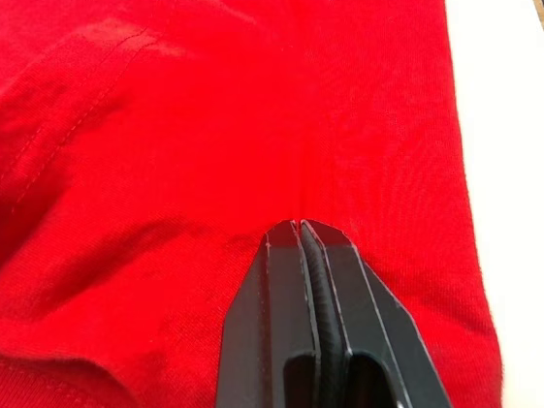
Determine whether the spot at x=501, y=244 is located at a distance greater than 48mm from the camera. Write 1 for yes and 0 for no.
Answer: 1
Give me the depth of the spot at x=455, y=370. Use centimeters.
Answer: 8.1cm
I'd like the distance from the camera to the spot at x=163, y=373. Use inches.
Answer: 3.0in
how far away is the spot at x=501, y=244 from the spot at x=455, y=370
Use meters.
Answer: 0.043m
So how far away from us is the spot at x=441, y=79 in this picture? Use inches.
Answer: 5.2in
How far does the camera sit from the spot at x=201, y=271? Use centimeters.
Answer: 9.0cm
